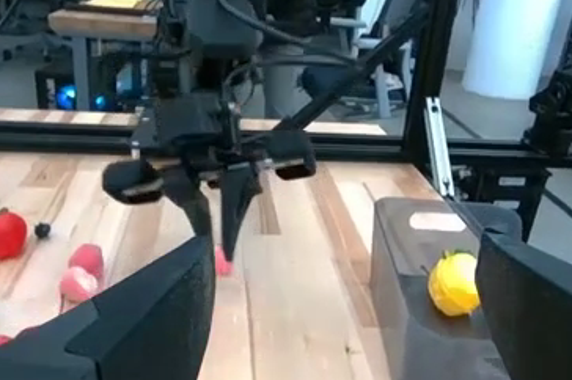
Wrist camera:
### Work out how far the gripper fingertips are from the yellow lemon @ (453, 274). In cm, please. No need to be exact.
36 cm

